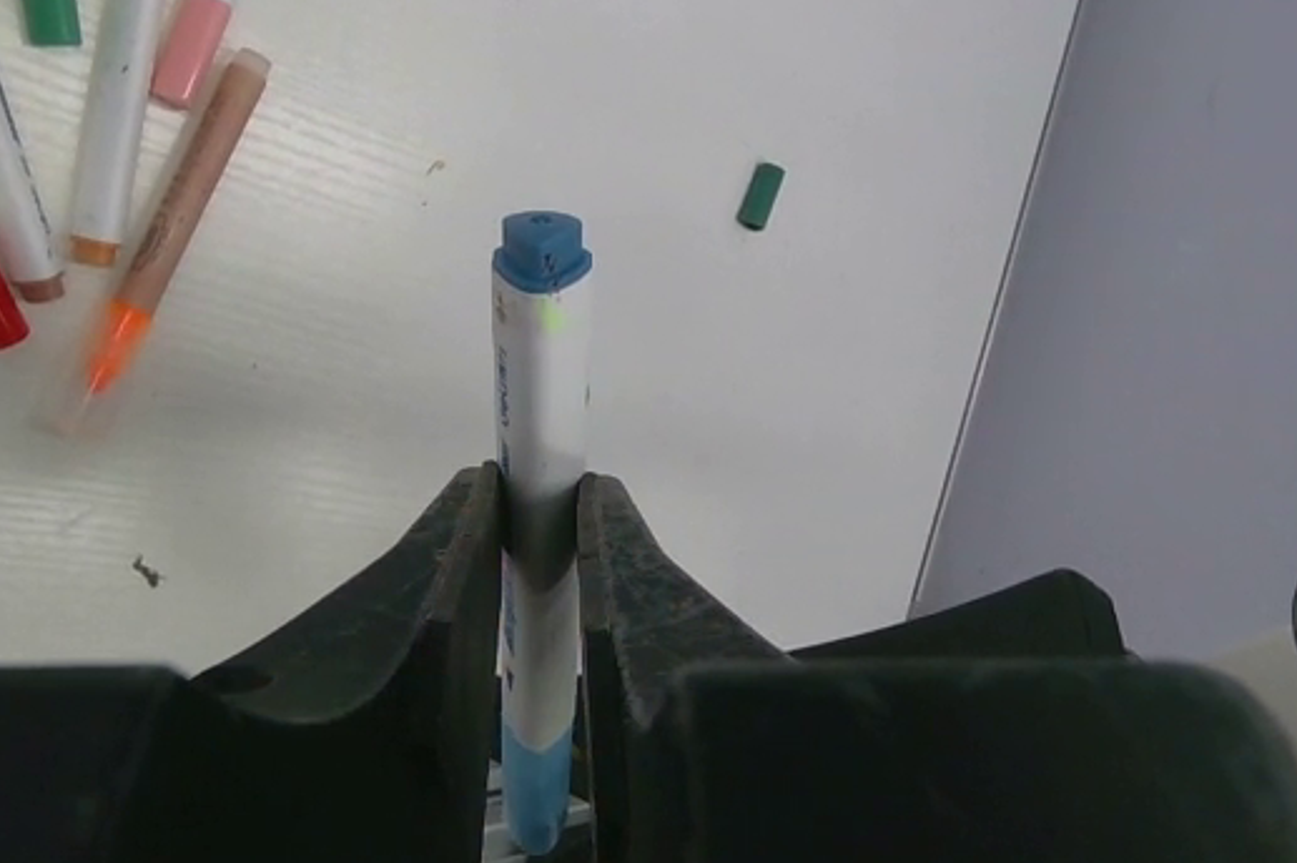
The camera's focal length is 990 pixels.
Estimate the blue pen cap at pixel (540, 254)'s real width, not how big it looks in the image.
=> 12 mm.
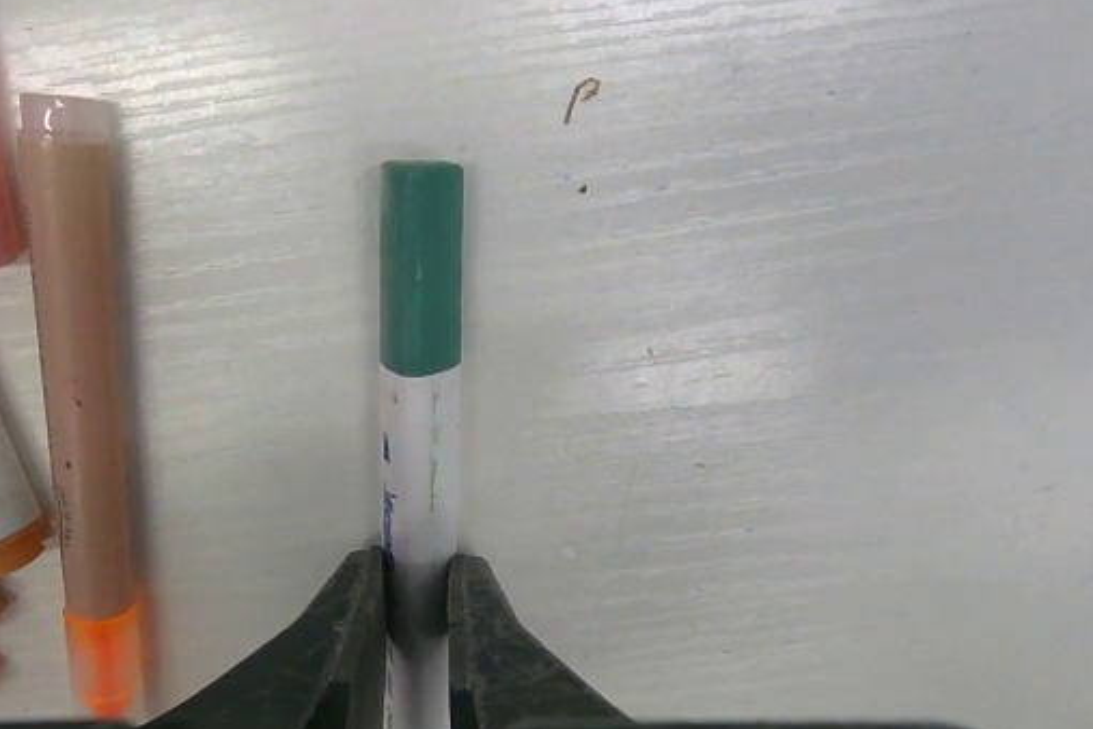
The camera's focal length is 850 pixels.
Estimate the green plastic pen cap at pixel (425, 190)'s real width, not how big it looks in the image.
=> 12 mm.
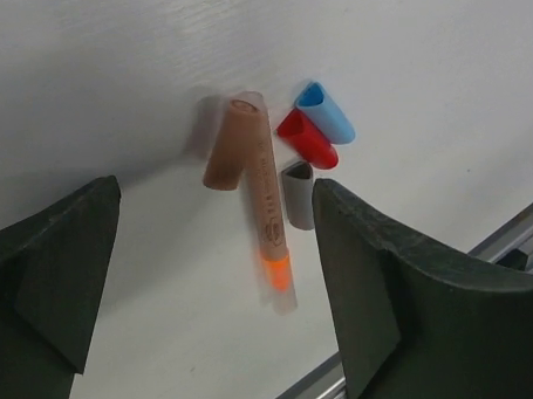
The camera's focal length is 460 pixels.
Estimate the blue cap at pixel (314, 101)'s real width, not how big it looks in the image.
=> 12 mm.
